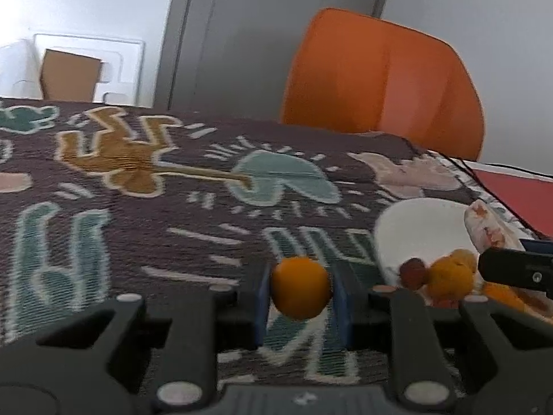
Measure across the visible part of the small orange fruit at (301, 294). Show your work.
Real size ≈ 2.0 cm
Edge pixels: (301, 256), (301, 321)
Apparent size = 321 - 256 = 65 px
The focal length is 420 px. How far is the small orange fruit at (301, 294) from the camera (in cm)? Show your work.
Distance = focal length * real size / apparent size = 420 * 2.0 / 65 = 12.9 cm
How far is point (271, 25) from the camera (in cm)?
164.6
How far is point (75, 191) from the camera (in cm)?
30.4
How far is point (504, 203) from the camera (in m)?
0.500
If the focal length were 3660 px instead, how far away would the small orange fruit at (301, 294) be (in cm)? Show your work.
Distance = focal length * real size / apparent size = 3660 * 2.0 / 65 = 112.6 cm
